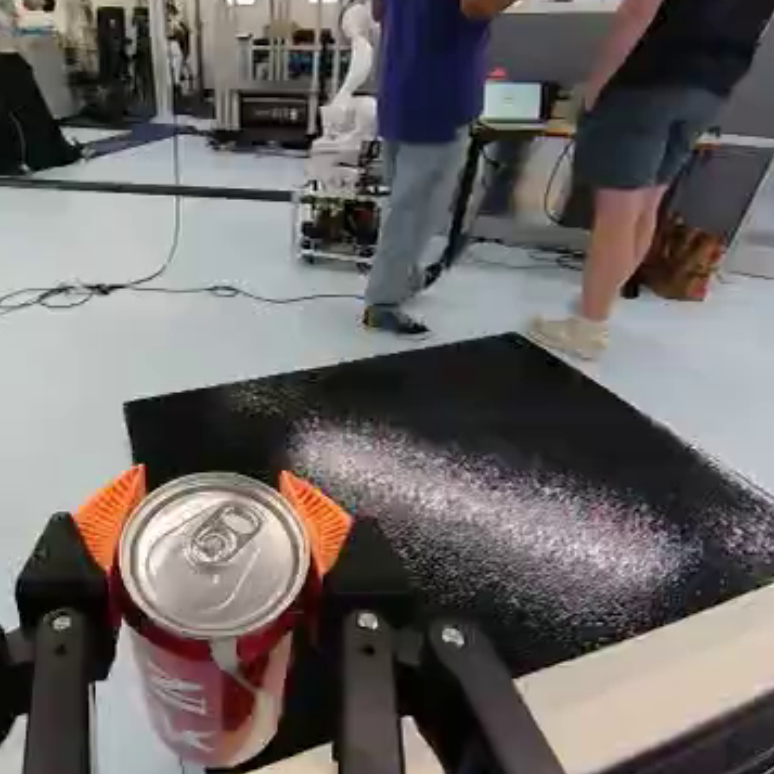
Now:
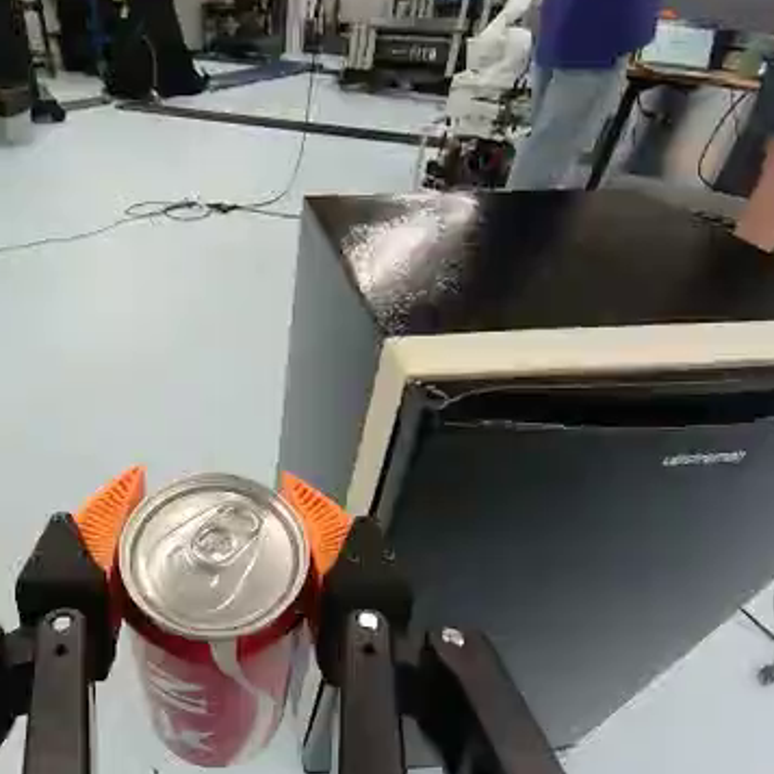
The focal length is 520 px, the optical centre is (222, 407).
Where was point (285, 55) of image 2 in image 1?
[155, 119]
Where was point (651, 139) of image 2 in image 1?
[499, 184]
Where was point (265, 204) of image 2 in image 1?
[148, 280]
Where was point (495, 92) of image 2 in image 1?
[353, 156]
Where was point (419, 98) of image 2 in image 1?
[288, 155]
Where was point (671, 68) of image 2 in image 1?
[506, 123]
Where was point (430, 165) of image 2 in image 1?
[305, 227]
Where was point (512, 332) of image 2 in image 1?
hidden
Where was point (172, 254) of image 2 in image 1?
[50, 350]
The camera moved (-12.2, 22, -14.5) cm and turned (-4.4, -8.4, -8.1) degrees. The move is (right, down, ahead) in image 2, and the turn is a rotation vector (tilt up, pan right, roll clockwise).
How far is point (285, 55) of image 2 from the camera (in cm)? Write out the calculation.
Match in image 1: (155, 119)
Lens distortion: small
Without the rotation = (155, 119) rotated by (4.4, 8.4, 8.1) degrees = (276, 64)
Parallax in x = 276 - 285 = -9 px, too small to triangulate
Depth by eye ≈ 708.7 cm
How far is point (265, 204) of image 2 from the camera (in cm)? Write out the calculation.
Match in image 1: (148, 280)
Lens distortion: small
Without the rotation = (148, 280) rotated by (4.4, 8.4, 8.1) degrees = (245, 234)
Parallax in y = 234 - 204 = 30 px
Pixels from centre = 234 - 407 = -173 px
Depth = (focal length * move down - pixels from centre * move ahead) / parallax = (520 * 22 - (-173) * (-14.5)) / 30 = (11440 - 2508.5) / 30 = 8931.5 / 30 = 297.7 cm
